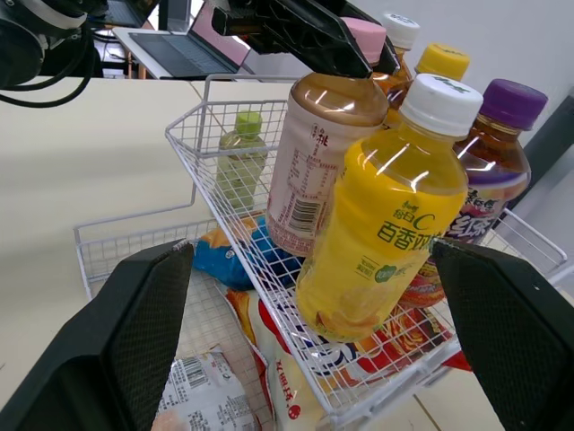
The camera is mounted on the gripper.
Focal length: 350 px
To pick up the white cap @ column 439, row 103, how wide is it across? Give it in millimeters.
30 millimeters

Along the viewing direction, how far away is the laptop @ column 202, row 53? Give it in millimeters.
1031 millimeters

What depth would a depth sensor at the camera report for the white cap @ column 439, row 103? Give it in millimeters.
143 millimeters

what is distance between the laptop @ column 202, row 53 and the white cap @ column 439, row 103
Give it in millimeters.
1041 millimeters

